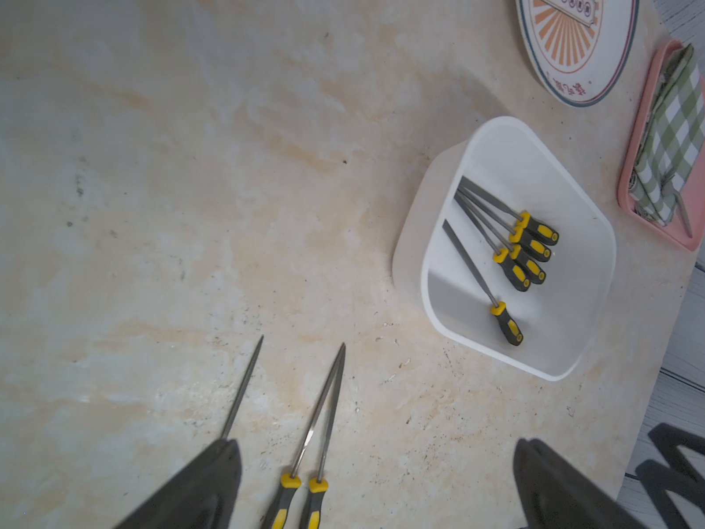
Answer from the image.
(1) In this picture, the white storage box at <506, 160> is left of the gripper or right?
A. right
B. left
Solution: A.
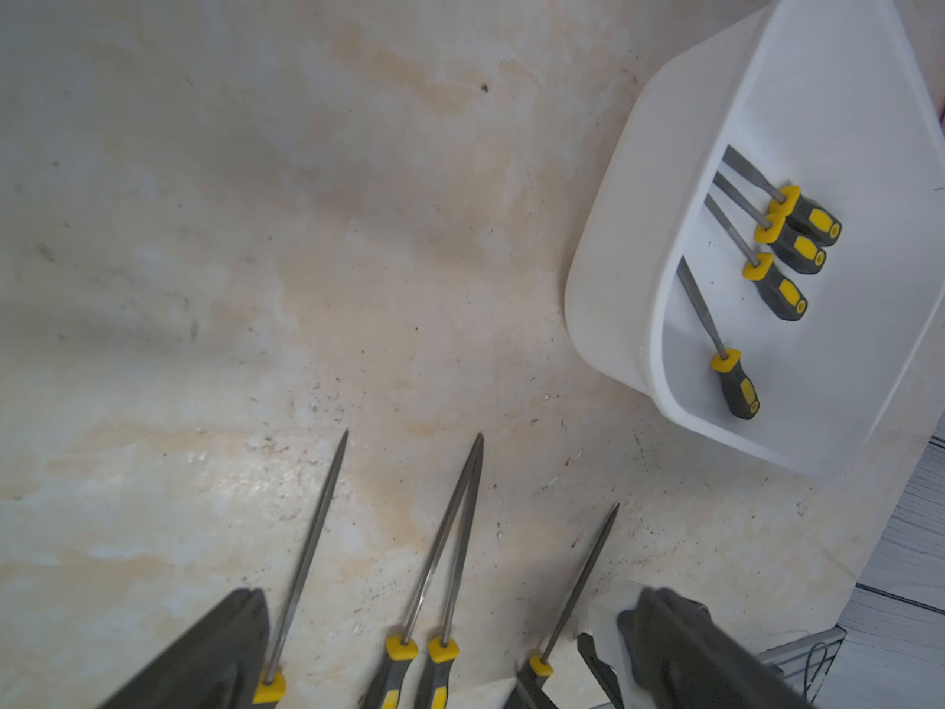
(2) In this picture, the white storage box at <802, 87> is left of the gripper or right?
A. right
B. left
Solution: A.
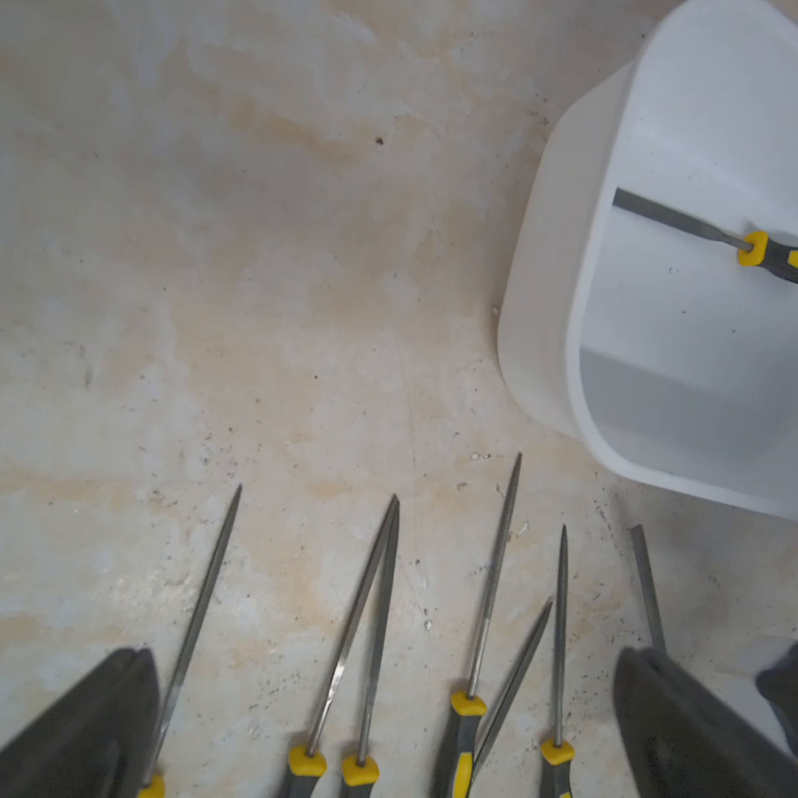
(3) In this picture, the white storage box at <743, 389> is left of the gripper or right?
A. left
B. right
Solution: B.
